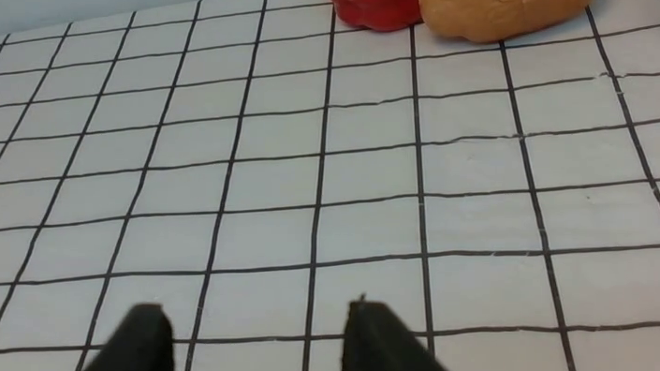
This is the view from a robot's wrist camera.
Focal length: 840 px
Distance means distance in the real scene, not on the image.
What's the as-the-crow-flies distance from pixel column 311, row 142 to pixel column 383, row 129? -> ~3.7cm
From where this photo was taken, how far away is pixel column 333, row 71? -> ~48.4cm
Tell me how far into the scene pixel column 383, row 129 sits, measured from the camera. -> ~43.4cm
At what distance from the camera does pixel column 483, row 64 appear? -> ~46.4cm
